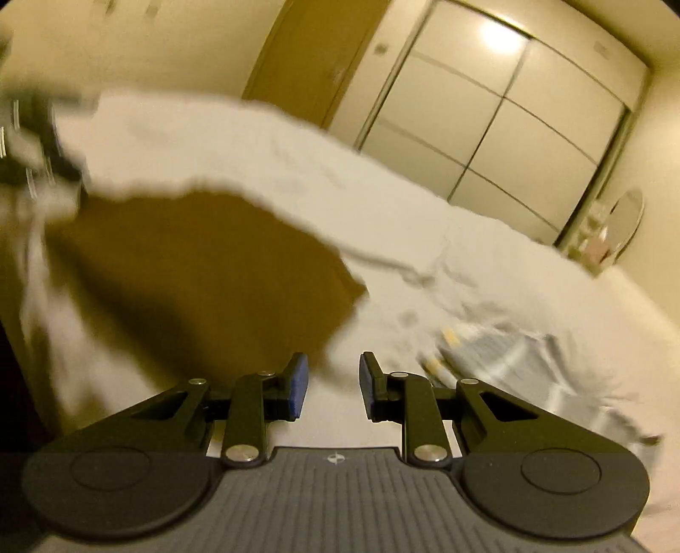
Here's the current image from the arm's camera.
Input: Let me check the distance from the spot at pixel (435, 40) to the spot at pixel (173, 311). Use inches. Digits only.
Output: 100
Input: Is the spot at pixel (355, 401) further away from the camera than the spot at pixel (432, 109)?
Output: nope
Input: What depth does the camera see the spot at pixel (435, 40) at, in inches? Digits only.
Output: 67
Input: how far apart the spot at pixel (280, 131) and the spot at pixel (355, 401)
Use inches. Digits only.
Output: 36
